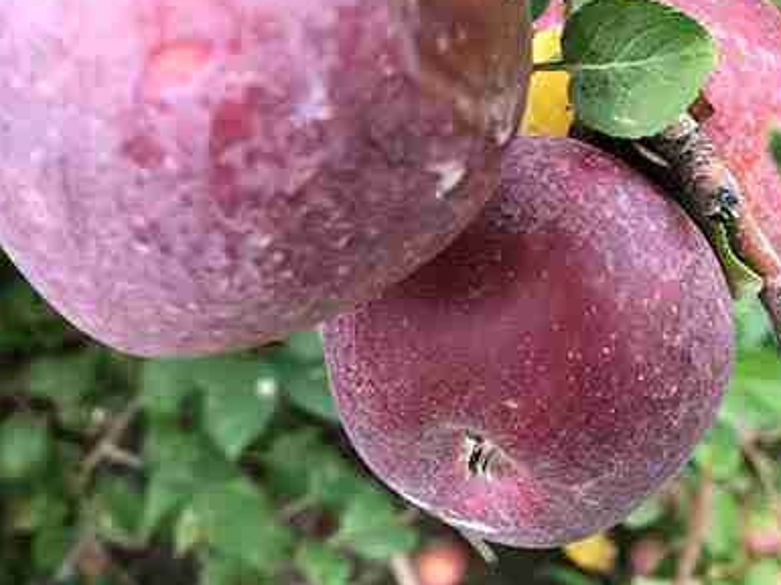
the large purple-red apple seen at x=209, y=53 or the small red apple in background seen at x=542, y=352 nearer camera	large purple-red apple
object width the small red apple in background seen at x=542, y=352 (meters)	0.070
